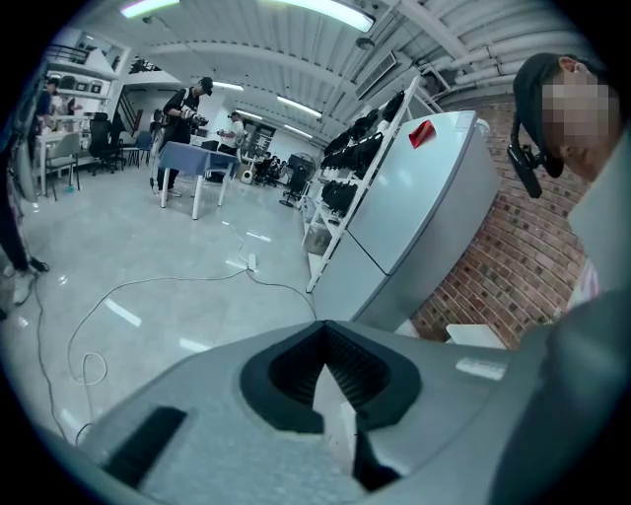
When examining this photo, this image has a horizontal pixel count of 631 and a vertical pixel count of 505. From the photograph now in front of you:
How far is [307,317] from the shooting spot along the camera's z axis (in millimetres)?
1101

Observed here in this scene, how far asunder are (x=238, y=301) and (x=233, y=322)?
173 mm

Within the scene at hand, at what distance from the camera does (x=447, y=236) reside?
610 millimetres

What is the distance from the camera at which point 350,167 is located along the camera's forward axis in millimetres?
1367

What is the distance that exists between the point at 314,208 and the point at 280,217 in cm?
80.2

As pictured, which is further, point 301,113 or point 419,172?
point 301,113

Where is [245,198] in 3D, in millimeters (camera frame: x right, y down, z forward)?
(-1636, -1057, 2940)

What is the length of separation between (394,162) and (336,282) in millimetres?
846

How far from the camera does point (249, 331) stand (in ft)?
2.63

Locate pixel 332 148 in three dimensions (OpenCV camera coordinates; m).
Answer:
(0.207, -1.892, 2.539)

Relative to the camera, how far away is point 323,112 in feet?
11.34

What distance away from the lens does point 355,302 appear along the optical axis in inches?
29.92

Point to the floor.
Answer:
(148, 266)

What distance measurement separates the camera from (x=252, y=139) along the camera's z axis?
472.5 centimetres

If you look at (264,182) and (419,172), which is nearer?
(419,172)

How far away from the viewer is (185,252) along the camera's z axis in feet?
3.40

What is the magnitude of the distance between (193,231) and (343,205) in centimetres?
154.6

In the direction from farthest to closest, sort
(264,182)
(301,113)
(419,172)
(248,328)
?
(264,182), (301,113), (248,328), (419,172)
